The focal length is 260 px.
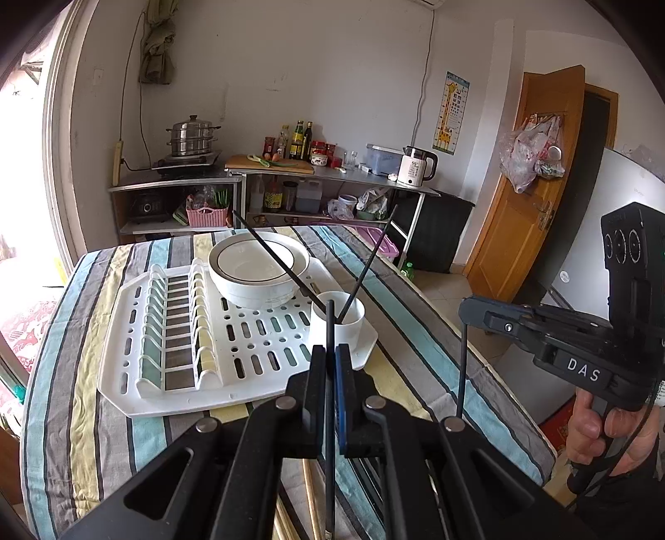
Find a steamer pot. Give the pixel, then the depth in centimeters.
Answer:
(191, 136), 99.3 centimeters

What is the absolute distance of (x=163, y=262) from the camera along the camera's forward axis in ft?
1.449

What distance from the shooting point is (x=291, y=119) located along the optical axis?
4.378 feet

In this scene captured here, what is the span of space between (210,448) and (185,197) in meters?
1.450

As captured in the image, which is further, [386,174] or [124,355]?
[386,174]

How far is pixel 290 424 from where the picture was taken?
7.4cm

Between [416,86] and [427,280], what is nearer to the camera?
[416,86]

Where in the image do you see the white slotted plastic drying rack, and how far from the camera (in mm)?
(175,386), 248 mm

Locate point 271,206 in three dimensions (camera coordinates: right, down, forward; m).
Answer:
(-0.357, -0.494, 1.513)

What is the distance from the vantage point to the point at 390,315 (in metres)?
0.437

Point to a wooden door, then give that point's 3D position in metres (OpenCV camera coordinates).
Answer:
[535, 186], at (1.308, -0.624, 1.123)

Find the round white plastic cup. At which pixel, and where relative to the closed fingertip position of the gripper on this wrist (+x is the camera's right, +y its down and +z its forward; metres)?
[350,332], offset (0.028, 0.022, 0.177)

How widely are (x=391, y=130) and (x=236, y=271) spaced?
1.637 meters

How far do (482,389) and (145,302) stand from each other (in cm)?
55.6

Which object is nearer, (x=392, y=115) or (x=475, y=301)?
(x=475, y=301)

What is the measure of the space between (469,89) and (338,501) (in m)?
2.375

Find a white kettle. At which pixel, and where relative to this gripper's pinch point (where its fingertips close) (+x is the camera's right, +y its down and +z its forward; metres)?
[416,167], offset (0.484, -0.688, 1.114)

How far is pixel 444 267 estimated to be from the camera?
6.824 feet

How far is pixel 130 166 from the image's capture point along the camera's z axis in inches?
39.42

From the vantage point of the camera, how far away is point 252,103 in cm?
121.4

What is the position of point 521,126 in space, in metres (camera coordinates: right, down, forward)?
(1.382, -1.138, 1.162)

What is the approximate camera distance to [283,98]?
4.073 ft
